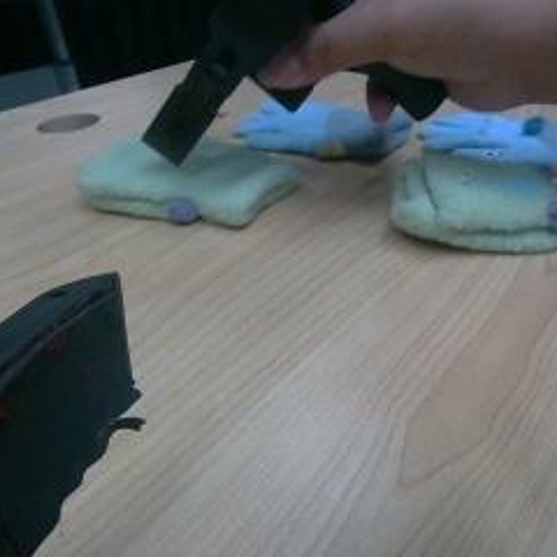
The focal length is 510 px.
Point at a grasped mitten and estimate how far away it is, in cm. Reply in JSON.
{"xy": [328, 133], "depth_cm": 34.1}
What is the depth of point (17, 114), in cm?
44.2
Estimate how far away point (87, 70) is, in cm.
157.1
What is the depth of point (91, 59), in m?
1.54
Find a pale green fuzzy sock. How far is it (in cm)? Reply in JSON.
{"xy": [228, 179], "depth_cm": 27.1}
